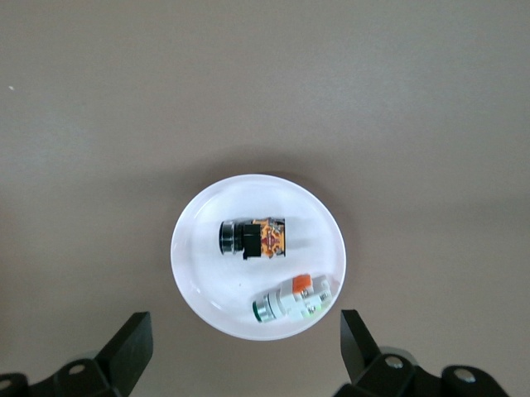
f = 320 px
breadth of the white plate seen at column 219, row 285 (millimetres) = 185
